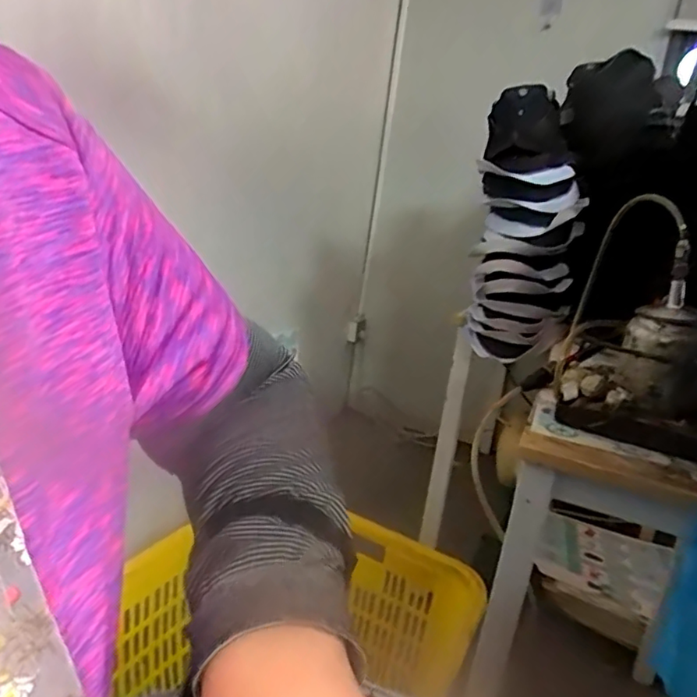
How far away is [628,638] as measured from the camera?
137.8cm

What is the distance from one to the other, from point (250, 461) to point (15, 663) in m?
0.142

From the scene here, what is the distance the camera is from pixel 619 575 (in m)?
1.629

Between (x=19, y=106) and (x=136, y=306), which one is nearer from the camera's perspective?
(x=19, y=106)

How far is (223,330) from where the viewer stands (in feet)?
1.066

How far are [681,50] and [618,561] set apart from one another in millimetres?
1324

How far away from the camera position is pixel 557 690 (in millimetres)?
1363

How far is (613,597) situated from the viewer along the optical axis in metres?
1.462

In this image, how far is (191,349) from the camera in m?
0.309

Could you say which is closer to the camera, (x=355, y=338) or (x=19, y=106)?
(x=19, y=106)

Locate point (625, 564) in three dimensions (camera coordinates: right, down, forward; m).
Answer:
(0.802, 0.626, 1.677)

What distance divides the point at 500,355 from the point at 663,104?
52.5 cm

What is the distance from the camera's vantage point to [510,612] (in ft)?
2.432

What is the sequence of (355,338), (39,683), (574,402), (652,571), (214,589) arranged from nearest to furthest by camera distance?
(39,683) → (214,589) → (574,402) → (652,571) → (355,338)

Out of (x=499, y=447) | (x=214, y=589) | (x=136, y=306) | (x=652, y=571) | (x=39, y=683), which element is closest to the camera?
(x=39, y=683)

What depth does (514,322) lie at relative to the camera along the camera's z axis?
116.4 centimetres

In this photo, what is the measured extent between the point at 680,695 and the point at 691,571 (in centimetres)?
15.9

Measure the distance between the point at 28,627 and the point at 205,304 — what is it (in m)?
0.172

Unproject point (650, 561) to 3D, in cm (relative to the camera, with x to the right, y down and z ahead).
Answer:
(89.6, 63.3, 171.9)

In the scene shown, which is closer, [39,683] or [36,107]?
[39,683]

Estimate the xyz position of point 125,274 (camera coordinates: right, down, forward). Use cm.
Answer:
(-10.2, -3.4, 26.4)

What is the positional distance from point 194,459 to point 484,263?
0.954 m

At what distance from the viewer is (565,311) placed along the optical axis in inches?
46.66
